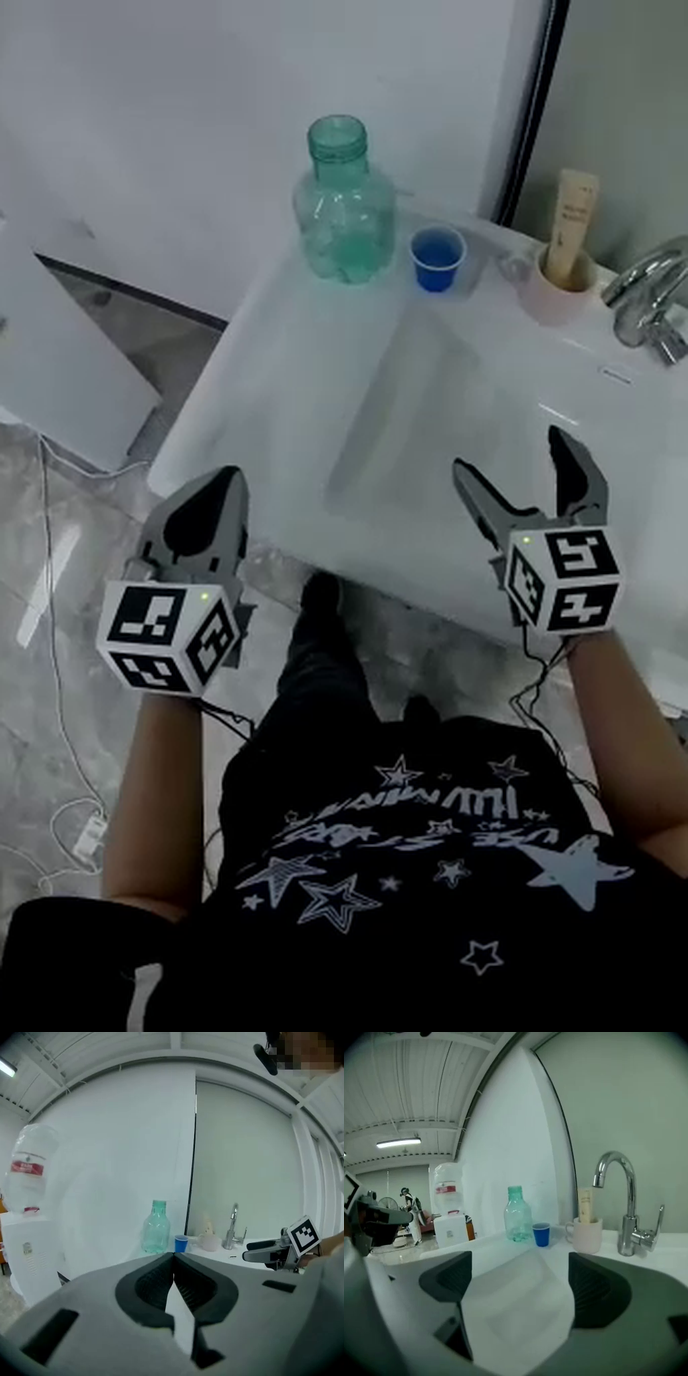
From this vantage point, how far off is the cup at pixel [541, 1234]? In cm, please. Digits only. -> 35.4
I want to know how far pixel [502, 1268] is from the camera. In cm, please. Digits only. -> 25.3
is pixel [593, 1238] further away than 44 cm from cam
Answer yes or no. -> No
How much is the distance from the cup at pixel [541, 1234] to pixel [577, 1195]? In cm, please. Digits only. -> 29.7
Measure how far pixel [593, 1238] and pixel [475, 1200] are from each other. In cm, please. Digits only. -> 152.9
Which one is closer to the lens, pixel [447, 1120] or pixel [577, 1195], in this image? -> pixel [577, 1195]
Check if pixel [475, 1200] is closer to camera than pixel [570, 1158]. Answer yes or no. -> No
Is pixel [571, 1247] less than 10 cm away from where the picture was taken? Answer yes or no. -> No
